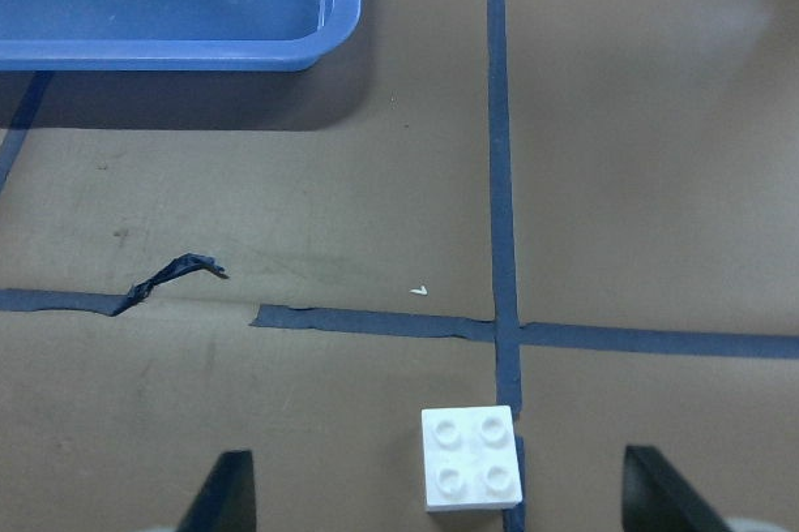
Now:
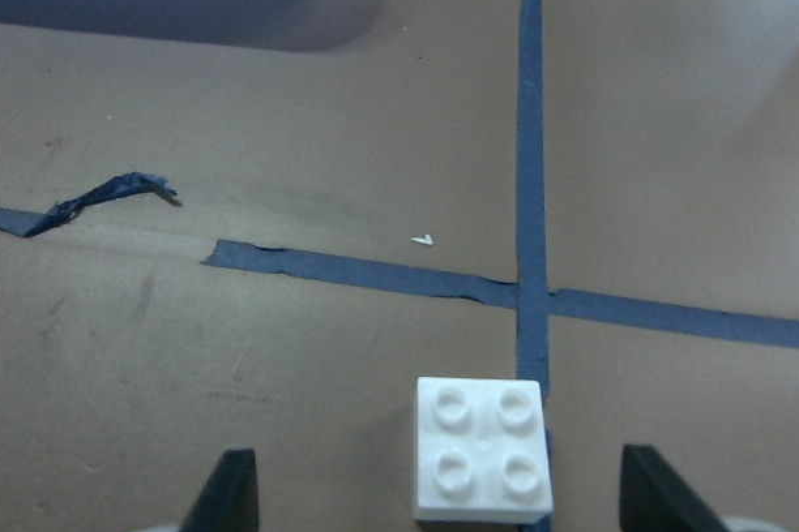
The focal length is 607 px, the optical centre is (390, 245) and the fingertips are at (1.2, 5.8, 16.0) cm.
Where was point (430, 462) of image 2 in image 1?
[434, 472]
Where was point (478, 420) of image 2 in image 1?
[466, 439]
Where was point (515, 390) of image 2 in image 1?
[492, 415]
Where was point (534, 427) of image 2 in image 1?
[507, 441]
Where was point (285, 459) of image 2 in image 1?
[328, 475]
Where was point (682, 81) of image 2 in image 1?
[628, 125]
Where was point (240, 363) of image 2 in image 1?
[288, 403]
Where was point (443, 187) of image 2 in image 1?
[432, 242]
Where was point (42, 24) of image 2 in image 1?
[93, 125]
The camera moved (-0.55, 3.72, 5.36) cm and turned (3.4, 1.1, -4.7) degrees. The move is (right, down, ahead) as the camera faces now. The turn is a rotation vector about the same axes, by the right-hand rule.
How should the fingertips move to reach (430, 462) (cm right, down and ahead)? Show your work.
Match in image 1: (434, 472)
Lens distortion: small
Without the rotation = (434, 472) rotated by (-3.4, -1.1, 4.7) degrees = (403, 516)
Disparity in y = 516 - 462 = 54 px
Pixels from centre = 516 - 245 = 271 px
Depth = (focal length × move down - pixels from centre × move ahead) / disparity = (607 × 3.72 - 271 × 5.36) / 54 = (2258.04 - 1452.56) / 54 = 805.48 / 54 = 14.9 cm
Right of the camera = (x - centre x) × depth / focal length = (430 - 390) × 14.9 / 607 = 1.0 cm
Down from the camera = (y - centre y) × depth / focal length = (462 - 245) × 14.9 / 607 = 5.3 cm
From the fingertips = (right, down, depth) - fingertips = (1.0, 5.3, 14.9) - (1.2, 5.8, 16.0) = (-0.2, -0.5, -1.1) cm
Would the fingertips close on that exact spot? yes
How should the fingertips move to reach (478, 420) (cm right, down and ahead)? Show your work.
Match in image 1: (466, 439)
Lens distortion: small
Without the rotation = (466, 439) rotated by (-3.4, -1.1, 4.7) degrees = (438, 484)
Disparity in y = 484 - 420 = 64 px
Pixels from centre = 484 - 245 = 239 px
Depth = (focal length × move down - pixels from centre × move ahead) / disparity = (607 × 3.72 - 239 × 5.36) / 64 = (2258.04 - 1281.04) / 64 = 977 / 64 = 15.3 cm
Right of the camera = (x - centre x) × depth / focal length = (478 - 390) × 15.3 / 607 = 2.2 cm
Down from the camera = (y - centre y) × depth / focal length = (420 - 245) × 15.3 / 607 = 4.4 cm
From the fingertips = (right, down, depth) - fingertips = (2.2, 4.4, 15.3) - (1.2, 5.8, 16.0) = (1.0, -1.4, -0.7) cm
Would the fingertips close on that exact spot? maybe
